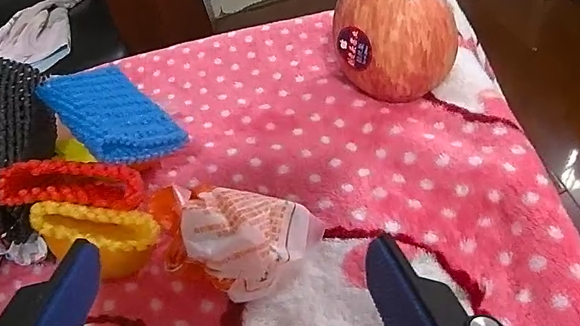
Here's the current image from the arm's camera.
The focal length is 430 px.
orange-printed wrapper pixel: (251, 233)
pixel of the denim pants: not in the image
